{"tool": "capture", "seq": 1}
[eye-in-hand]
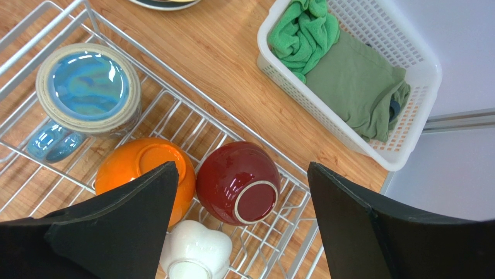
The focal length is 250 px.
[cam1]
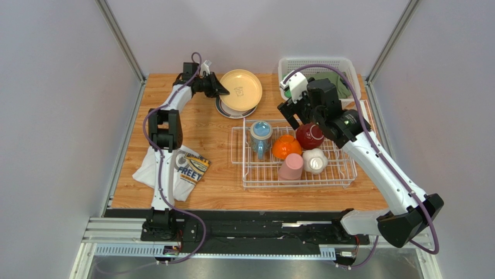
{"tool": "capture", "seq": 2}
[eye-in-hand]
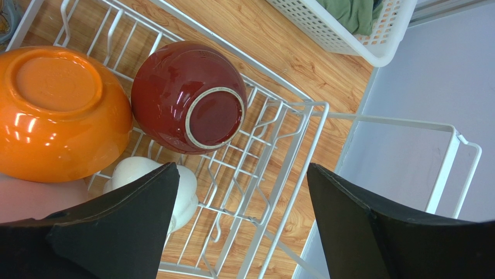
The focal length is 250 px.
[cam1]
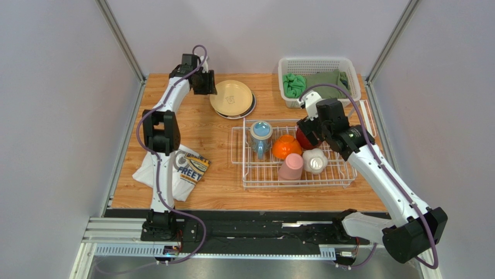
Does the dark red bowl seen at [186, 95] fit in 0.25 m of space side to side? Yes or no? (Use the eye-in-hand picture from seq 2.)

yes

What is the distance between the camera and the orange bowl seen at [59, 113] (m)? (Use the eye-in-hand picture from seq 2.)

0.168

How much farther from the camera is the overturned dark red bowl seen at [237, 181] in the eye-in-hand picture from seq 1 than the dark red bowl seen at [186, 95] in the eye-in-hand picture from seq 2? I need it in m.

0.088

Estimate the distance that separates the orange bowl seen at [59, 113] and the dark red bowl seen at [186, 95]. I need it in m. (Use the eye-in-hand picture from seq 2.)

0.090

